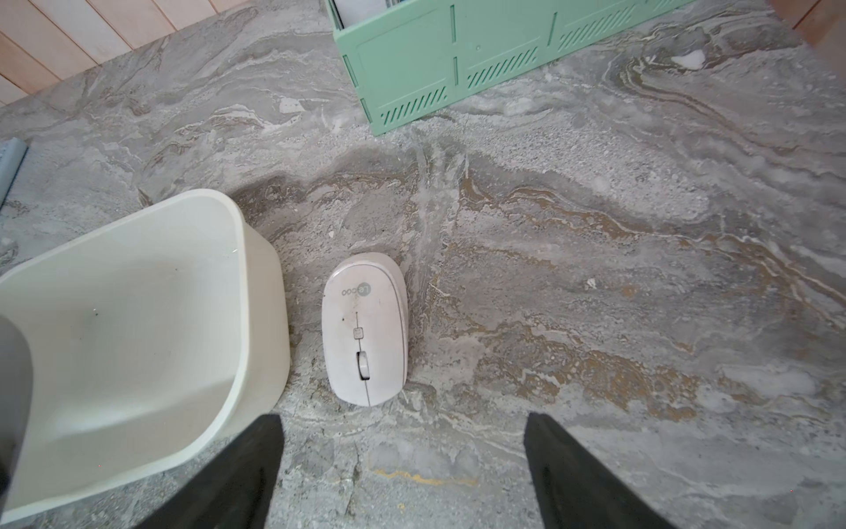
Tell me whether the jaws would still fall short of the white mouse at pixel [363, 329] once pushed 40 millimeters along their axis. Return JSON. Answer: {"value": true}
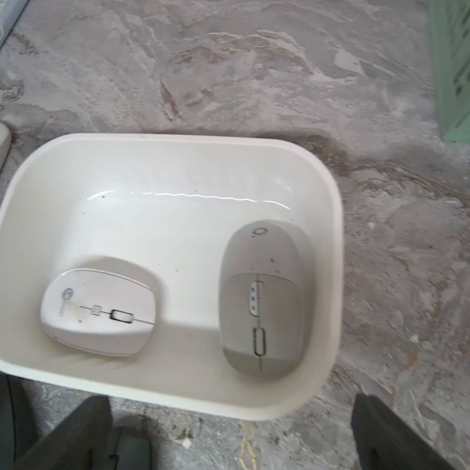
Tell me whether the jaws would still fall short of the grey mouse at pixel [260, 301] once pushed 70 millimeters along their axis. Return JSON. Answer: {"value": true}
